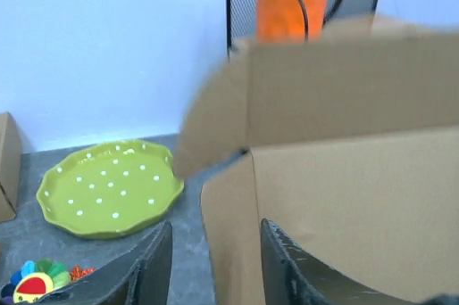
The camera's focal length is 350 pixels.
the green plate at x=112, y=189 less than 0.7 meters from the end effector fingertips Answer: Yes.
